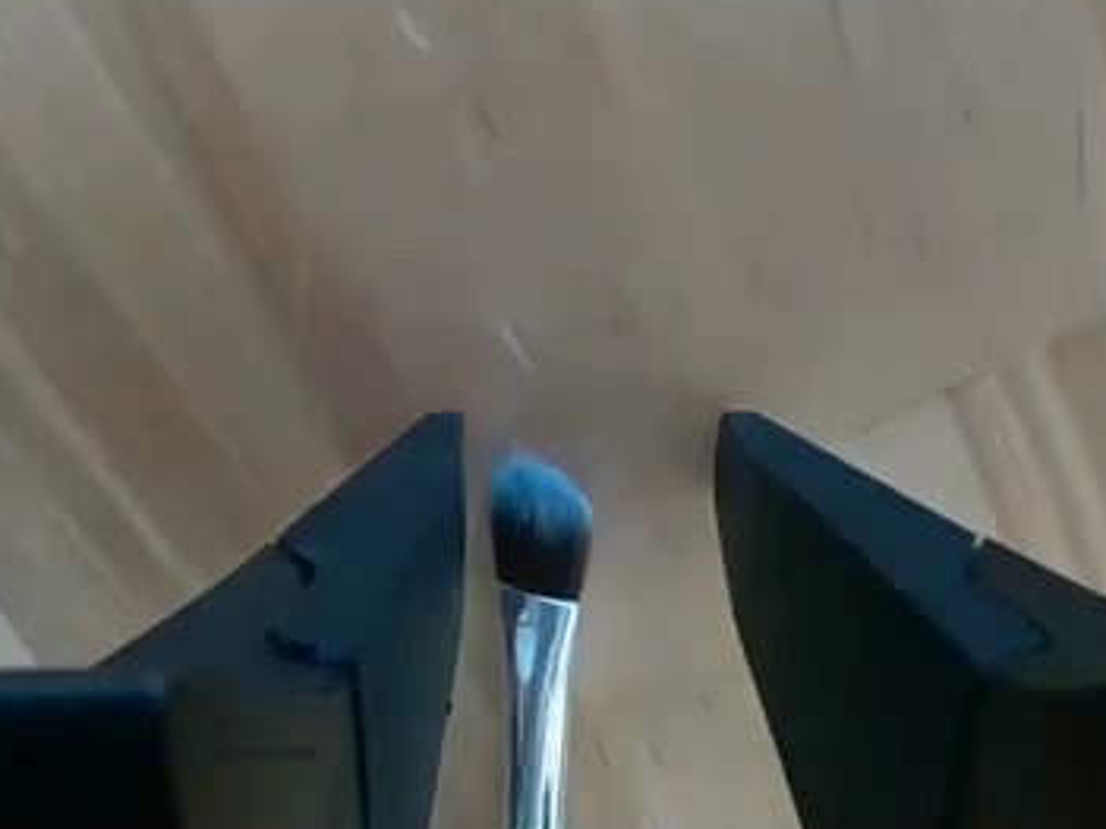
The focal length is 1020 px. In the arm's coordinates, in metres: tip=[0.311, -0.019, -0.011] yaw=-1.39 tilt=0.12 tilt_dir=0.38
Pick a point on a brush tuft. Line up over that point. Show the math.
Brush tuft: pixel (537, 496)
Going straight down, the gripper lands at: (610, 438)
Error right in the image ≈ -0.007 m
Error up in the image ≈ -0.007 m
Image right, in the arm's axes = (cos(yaw), sin(yaw)) = (cos(-1.39), sin(-1.39)) = (0.180, -0.984)
Image up, in the arm's axes = (-sin(yaw), cos(yaw)) = (0.984, 0.180)
Move = error right * image right + error up * image up = -0.007 * (0.180, -0.984) + (-0.007) * (0.984, 0.180) = (-0.008, 0.006) m
Goal = tip + move = (0.311, -0.019) + (-0.008, 0.006) = (0.303, -0.013) m
Distance to move = sqrt((-0.008)^2 + 0.006^2) = 0.010 m
Lined up before moving (within 0.02 m)? 0.010 < 0.02, so yes
